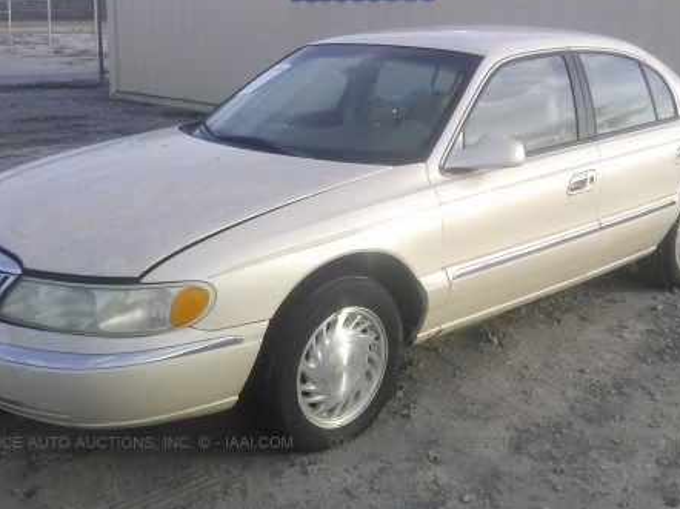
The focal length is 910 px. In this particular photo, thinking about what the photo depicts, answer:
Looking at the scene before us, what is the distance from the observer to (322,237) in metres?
3.41

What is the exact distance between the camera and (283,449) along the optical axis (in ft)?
11.7

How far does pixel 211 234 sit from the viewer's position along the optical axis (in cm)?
324

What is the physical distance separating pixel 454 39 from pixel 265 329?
210 centimetres

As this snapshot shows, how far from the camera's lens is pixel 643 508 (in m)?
3.31

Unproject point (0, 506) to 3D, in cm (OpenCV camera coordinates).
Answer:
(-119, 88, 317)

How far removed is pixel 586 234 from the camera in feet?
15.4

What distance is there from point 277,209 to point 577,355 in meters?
2.07

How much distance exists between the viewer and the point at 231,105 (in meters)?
4.86

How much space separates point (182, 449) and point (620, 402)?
6.56ft

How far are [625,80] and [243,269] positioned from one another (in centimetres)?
301

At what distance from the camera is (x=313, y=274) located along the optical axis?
135 inches

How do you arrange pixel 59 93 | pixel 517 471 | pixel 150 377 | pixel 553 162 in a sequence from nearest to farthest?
pixel 150 377 < pixel 517 471 < pixel 553 162 < pixel 59 93

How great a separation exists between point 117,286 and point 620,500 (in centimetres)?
196

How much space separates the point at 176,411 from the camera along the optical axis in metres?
3.14

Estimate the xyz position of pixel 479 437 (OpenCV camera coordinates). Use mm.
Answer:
(580, 763, 3815)

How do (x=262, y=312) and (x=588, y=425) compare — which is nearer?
(x=262, y=312)

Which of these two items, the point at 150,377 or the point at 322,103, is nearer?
the point at 150,377

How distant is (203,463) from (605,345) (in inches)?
94.5

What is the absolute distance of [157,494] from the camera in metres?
3.30

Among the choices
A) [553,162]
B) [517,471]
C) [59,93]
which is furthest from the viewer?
[59,93]

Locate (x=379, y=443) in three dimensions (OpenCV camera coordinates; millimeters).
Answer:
(160, 774, 3737)

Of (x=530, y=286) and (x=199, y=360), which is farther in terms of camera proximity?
(x=530, y=286)
